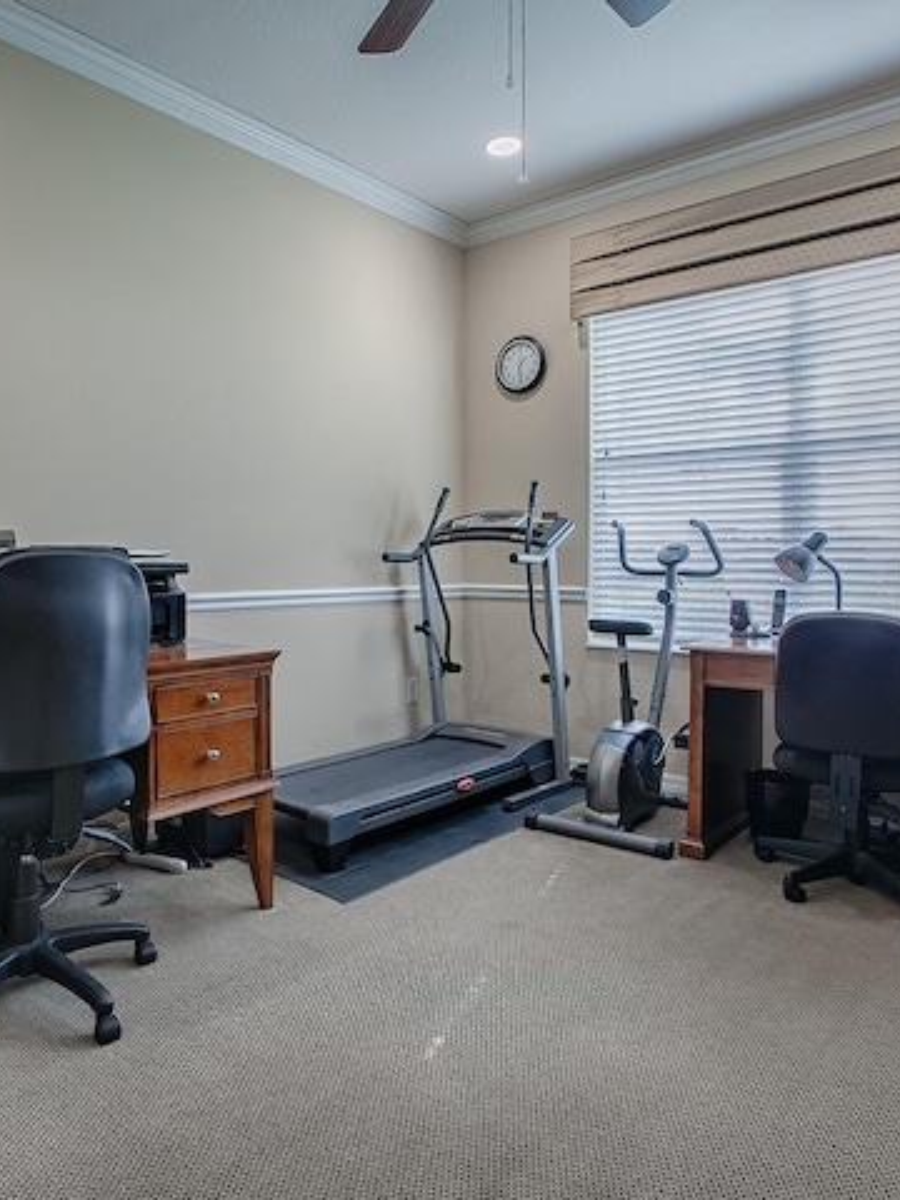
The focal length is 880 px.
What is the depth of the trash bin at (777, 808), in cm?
333.0
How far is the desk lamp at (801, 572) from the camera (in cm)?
327.4
